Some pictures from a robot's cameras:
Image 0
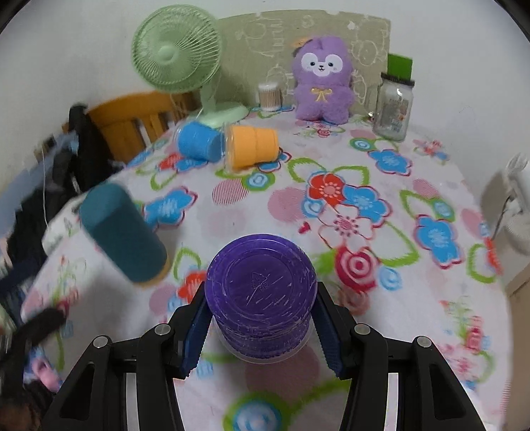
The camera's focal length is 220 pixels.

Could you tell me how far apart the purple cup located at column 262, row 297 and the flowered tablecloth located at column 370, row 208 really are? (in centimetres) approx 21.7 cm
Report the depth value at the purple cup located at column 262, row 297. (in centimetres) Roughly 8.7 cm.
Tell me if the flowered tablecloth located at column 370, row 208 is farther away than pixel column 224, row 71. nope
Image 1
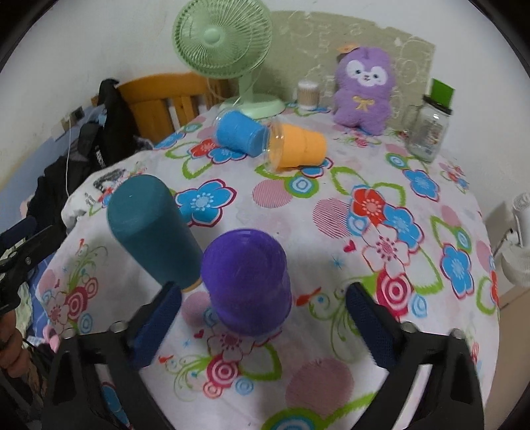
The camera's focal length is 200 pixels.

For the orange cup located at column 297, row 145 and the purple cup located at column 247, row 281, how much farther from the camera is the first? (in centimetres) Roughly 14.3 cm.
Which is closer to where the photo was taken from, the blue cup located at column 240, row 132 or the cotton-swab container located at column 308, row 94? The blue cup is closer to the camera.
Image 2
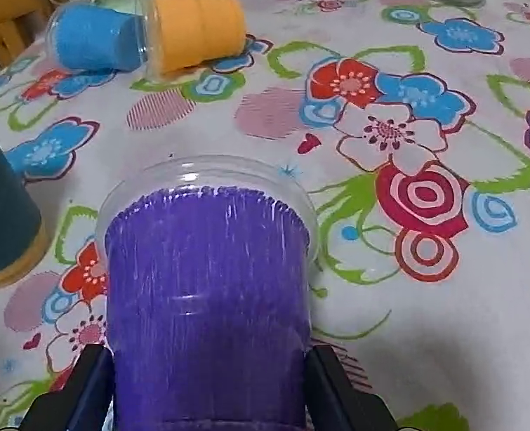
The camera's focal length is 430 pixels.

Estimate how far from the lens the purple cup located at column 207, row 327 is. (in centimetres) It's roughly 10.0 cm from the lens.
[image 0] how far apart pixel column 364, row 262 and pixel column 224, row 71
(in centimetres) approx 60.0 cm
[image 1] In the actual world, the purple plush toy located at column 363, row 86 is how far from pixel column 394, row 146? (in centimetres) They're about 14.8 cm apart.
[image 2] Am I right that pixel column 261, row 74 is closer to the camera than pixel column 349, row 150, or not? nope
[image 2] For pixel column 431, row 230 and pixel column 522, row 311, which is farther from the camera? pixel column 431, row 230
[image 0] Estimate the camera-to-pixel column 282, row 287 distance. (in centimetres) 9.1 cm from the camera.
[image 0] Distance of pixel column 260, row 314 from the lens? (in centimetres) I'd say 8.2 cm.
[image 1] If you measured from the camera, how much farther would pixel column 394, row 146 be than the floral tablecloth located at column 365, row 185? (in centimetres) Just about 8.1 cm.
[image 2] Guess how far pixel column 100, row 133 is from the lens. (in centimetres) I'd estimate 29.0 cm.
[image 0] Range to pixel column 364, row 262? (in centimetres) Approximately 20.2 cm.
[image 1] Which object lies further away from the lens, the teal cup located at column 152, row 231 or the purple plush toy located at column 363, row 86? The more distant is the purple plush toy.
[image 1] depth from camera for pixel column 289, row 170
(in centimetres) I'd say 29.6 cm.
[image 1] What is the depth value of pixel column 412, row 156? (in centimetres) Depth: 33.4 cm.
